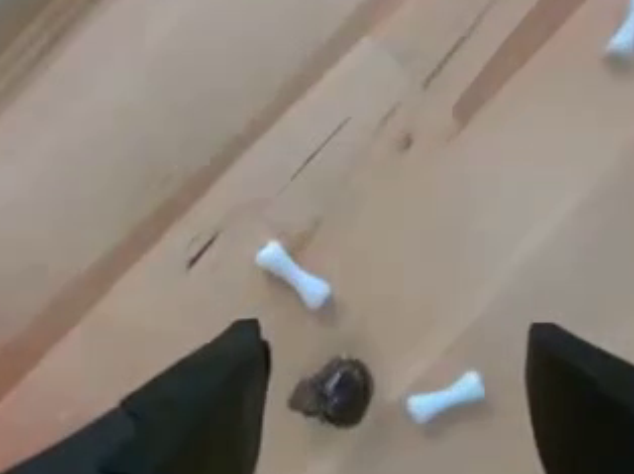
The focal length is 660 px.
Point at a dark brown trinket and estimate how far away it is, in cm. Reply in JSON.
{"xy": [336, 392], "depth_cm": 19.4}
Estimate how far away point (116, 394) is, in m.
0.197
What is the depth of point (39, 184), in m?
0.199
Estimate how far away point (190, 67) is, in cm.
20.4
